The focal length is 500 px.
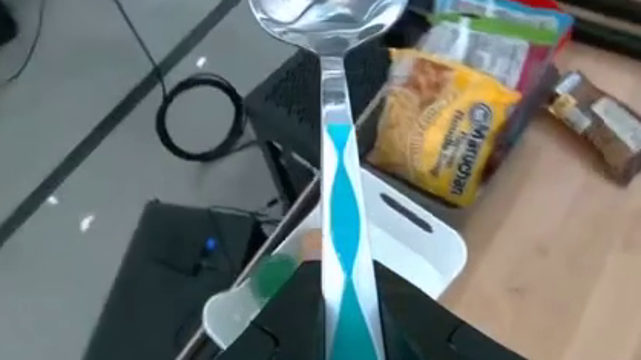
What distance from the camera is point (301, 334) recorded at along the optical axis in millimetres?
70

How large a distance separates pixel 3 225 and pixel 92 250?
36.4 centimetres

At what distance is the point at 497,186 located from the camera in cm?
51.9

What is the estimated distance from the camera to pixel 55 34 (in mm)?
2068

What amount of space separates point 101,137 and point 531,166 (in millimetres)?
1585

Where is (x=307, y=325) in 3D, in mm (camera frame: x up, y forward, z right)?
(-22, 73, -2)

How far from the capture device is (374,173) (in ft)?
1.756

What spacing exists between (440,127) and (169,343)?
0.627 m

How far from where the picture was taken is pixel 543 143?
21.20 inches

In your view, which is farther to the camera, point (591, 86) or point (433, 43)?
point (591, 86)

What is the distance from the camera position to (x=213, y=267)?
903 mm

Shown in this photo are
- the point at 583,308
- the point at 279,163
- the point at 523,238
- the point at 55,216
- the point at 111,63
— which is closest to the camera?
the point at 583,308

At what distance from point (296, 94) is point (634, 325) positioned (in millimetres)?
687

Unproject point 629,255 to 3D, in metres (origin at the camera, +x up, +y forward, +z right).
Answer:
(-0.069, 0.469, 0.282)

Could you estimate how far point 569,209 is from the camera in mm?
498

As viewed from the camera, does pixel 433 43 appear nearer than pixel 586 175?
Yes

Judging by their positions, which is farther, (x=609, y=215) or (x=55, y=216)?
(x=55, y=216)

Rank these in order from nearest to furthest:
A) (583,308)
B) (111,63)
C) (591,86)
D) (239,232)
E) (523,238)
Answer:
(583,308) < (523,238) < (591,86) < (239,232) < (111,63)

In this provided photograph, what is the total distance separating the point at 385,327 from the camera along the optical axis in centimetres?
7.9

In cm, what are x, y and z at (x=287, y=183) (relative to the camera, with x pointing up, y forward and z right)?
(-0.8, 117.6, -8.0)

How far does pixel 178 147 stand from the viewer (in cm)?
155.3

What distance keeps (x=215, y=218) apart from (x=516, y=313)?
627 mm

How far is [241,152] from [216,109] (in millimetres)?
212
